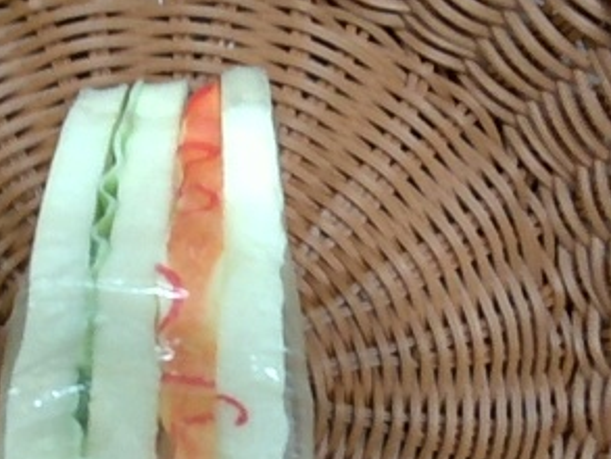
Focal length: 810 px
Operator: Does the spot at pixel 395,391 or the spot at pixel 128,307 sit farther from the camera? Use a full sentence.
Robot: Of the spot at pixel 395,391 and the spot at pixel 128,307, the one farther from the camera is the spot at pixel 395,391.
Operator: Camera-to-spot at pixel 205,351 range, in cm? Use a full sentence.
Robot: The range from the camera to the spot at pixel 205,351 is 14.1 centimetres.
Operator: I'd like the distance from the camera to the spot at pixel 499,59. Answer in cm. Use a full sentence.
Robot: The depth of the spot at pixel 499,59 is 20.6 centimetres.
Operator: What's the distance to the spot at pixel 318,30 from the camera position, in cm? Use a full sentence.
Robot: Seen from the camera, the spot at pixel 318,30 lies at a depth of 21.3 centimetres.
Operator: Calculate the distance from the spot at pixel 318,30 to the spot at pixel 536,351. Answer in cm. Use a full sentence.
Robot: Measured in 3D, the distance from the spot at pixel 318,30 to the spot at pixel 536,351 is 10.2 centimetres.
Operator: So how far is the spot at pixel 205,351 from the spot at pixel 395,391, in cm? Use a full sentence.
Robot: Taking depth into account, the spot at pixel 205,351 and the spot at pixel 395,391 are 9.2 centimetres apart.
